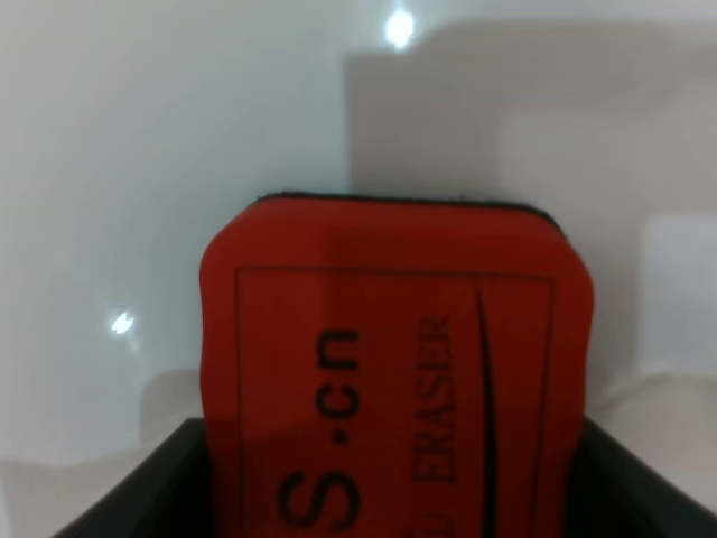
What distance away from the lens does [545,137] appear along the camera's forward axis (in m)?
0.10

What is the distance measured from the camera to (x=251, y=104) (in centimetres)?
10.1

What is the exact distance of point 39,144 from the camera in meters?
0.10

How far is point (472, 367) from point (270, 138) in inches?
1.75

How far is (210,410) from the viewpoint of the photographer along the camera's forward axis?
92 mm

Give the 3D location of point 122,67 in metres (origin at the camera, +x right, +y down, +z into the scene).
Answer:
(-0.034, -0.029, 0.100)

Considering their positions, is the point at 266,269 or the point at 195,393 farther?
the point at 195,393

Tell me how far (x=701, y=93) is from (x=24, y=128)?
0.10 metres

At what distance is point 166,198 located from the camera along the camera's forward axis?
0.345 ft

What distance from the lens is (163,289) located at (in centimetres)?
10.9

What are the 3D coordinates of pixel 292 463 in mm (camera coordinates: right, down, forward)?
(-9, 27, 93)

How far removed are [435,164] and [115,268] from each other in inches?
2.08

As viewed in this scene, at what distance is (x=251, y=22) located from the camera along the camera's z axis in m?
0.10

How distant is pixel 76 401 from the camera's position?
11.6 centimetres

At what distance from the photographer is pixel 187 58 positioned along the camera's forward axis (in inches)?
3.91

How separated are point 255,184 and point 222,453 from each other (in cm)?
3.9

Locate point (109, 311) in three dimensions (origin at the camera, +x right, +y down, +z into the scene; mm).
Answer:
(-40, 7, 111)

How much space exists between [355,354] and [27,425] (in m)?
0.07
